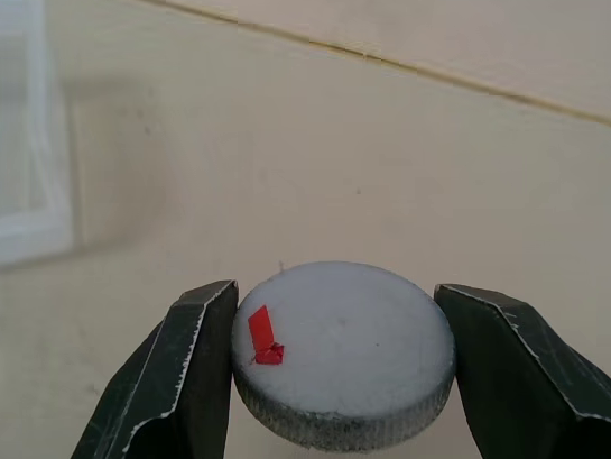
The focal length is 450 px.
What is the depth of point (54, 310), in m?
0.140
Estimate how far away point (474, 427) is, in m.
0.083
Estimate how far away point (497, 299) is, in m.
0.082
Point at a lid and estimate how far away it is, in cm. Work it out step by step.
Position in the image: (344, 351)
Endpoints: (232, 356), (454, 356)
Apparent size = 454 - 232 = 222 px
Physical size ~ 4.2 cm
Distance from the camera = focal length * physical size / apparent size = 450 * 4.2 / 222 = 8.5 cm
